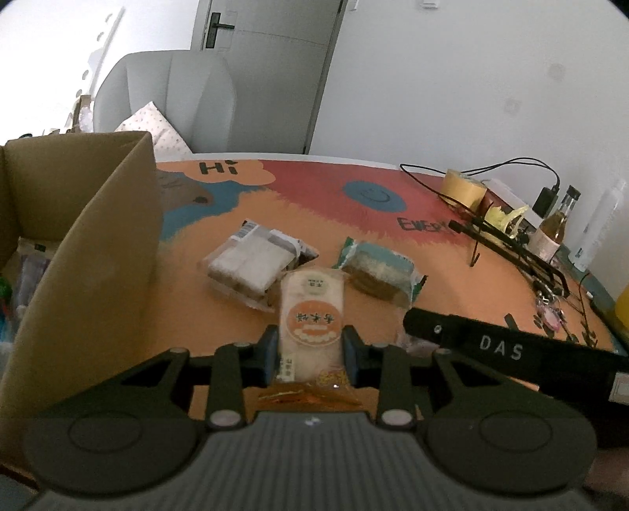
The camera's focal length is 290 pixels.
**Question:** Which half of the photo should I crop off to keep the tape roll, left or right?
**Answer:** left

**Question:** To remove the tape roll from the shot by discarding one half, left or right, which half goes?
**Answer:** right

